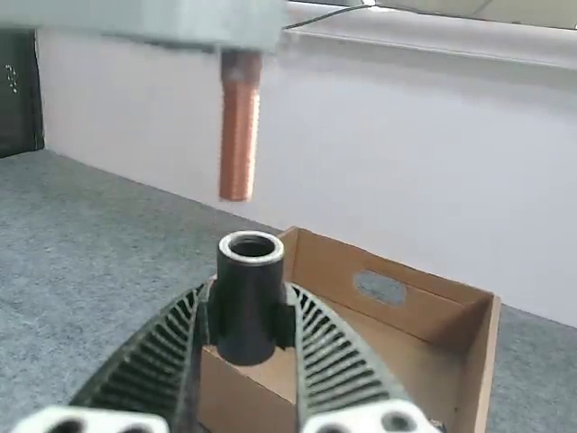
What's the depth to pixel (x=470, y=239), in millimeters? A rough figure will do. Just the number. -> 464
From pixel (x=209, y=155), how far is pixel (x=470, y=239), in millimeters? A rough figure will do. Just the number. -> 357
What's the z-distance of pixel (x=564, y=173) from the camera, in millimeters? A rough figure will do. Just the number. -> 405
Measured from the camera, is pixel (x=51, y=376) farther than pixel (x=554, y=379)? -> no
